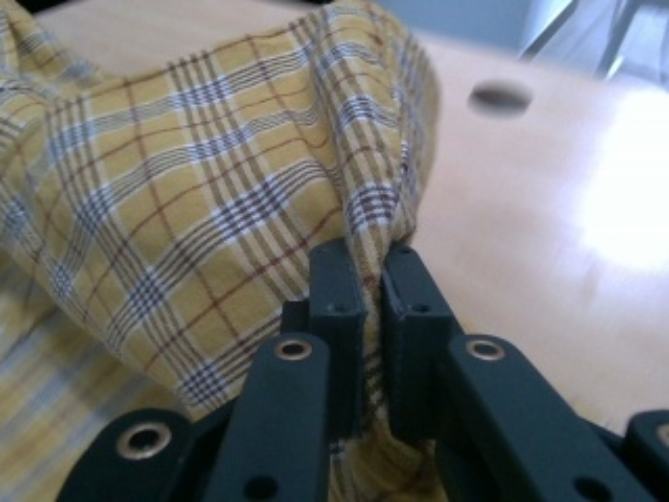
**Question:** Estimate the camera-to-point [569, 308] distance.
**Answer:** Roughly 23.8 cm.

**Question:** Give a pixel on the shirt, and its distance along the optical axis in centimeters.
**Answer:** [193, 176], 15.6 cm

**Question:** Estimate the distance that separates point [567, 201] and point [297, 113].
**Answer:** Roughly 20.6 cm.

